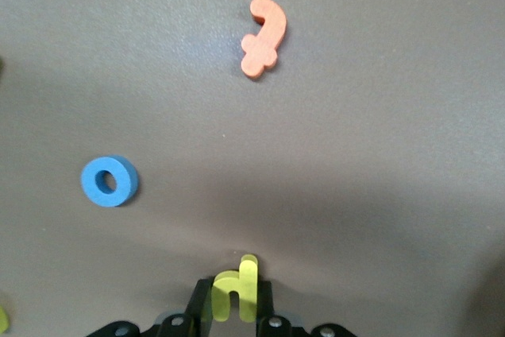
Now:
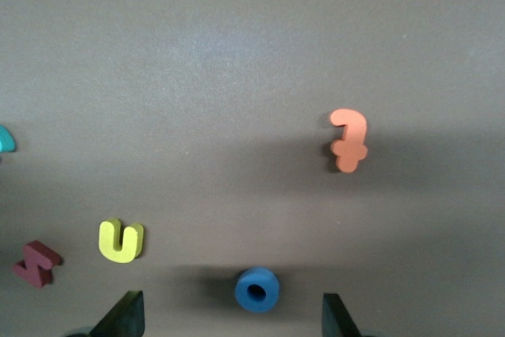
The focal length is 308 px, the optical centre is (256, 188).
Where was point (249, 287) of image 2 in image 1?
[100, 172]
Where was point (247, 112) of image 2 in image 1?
out of view
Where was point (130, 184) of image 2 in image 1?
out of view
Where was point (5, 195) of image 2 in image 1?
out of view
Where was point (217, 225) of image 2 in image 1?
[88, 89]
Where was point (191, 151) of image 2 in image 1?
out of view
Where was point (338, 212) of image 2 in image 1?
[227, 124]
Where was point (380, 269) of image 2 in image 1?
[250, 205]
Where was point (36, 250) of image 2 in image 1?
out of view
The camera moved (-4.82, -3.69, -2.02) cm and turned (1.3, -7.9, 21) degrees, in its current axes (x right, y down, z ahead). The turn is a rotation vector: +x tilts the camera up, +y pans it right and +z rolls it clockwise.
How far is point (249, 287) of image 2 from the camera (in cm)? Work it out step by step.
Match in image 1: (100, 172)
Lens distortion: small
With the camera's turn undone = (100, 172) rotated by (-1.3, 7.9, -21) degrees = (155, 226)
Parallax in x = 155 - 249 = -94 px
Pixels from centre = 155 - 256 = -101 px
Depth = (focal length * move right - pixels from centre * move ahead) / parallax = (308 * (-4.82) - (-101) * (-2.02)) / (-94) = (-1484.56 - 204.02) / (-94) = -1688.58 / (-94) = 18.0 cm
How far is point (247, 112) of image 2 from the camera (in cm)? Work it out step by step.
Match in image 1: out of view, so can't triangulate
Depth ~ 16.1 cm
